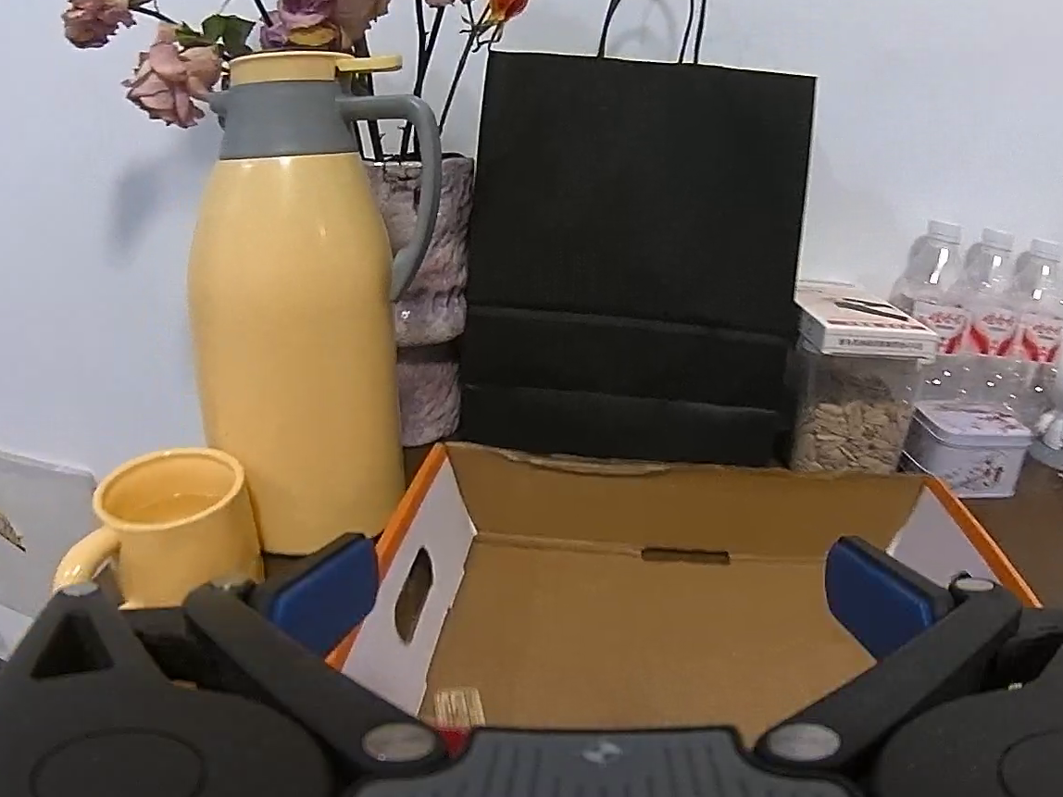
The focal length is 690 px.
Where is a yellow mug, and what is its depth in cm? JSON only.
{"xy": [178, 527], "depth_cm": 30.0}
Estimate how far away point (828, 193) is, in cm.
60.0
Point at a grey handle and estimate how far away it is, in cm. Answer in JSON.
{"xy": [409, 109], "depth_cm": 37.0}
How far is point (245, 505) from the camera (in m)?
0.351
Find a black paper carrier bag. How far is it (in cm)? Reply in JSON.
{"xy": [636, 226], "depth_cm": 51.2}
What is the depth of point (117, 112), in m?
0.578
